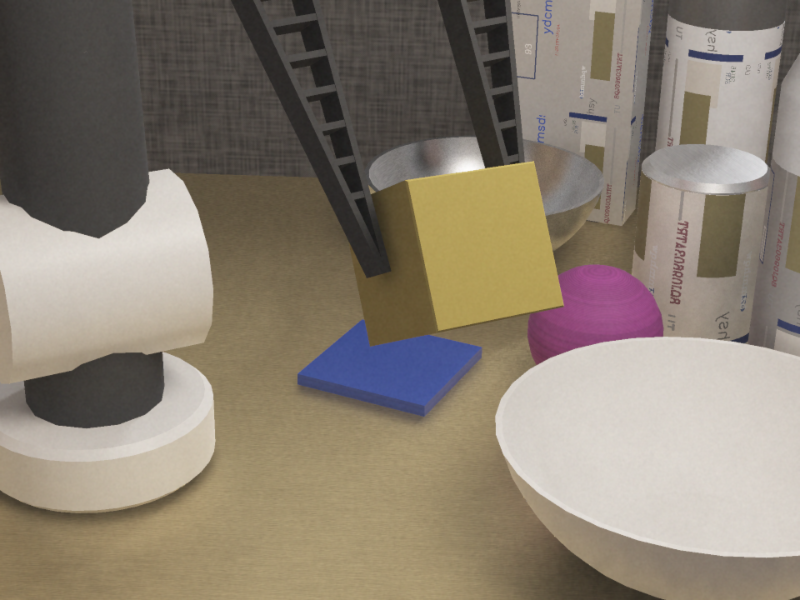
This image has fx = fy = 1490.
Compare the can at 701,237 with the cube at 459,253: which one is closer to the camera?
The cube.
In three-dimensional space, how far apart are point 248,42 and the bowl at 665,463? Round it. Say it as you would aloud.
Seventy-seven centimetres.
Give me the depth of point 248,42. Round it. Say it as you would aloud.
One hundred thirty-nine centimetres.
